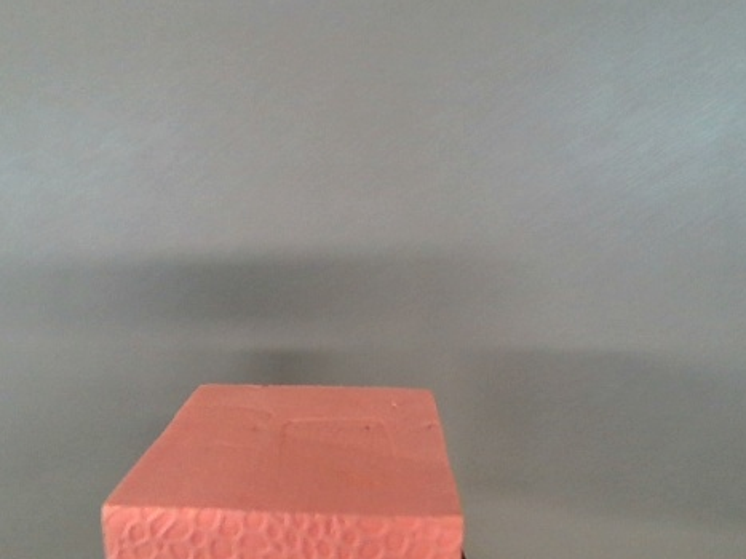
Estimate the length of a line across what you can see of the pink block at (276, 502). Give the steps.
Actual size ≈ 5.7 cm
Opposite edges: (107, 500), (459, 505)
Apparent size = √((459 − 107)² + (505 − 500)²) = 352 px
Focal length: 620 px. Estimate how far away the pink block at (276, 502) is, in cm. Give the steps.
Depth = focal length × actual size / apparent size = 620 × 5.7 / 352 = 10.0 cm
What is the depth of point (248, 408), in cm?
13.9
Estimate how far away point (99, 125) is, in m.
0.279
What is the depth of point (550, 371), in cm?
25.7
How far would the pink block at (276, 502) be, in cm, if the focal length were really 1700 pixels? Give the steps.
Depth = focal length × actual size / apparent size = 1700 × 5.7 / 352 = 27.5 cm
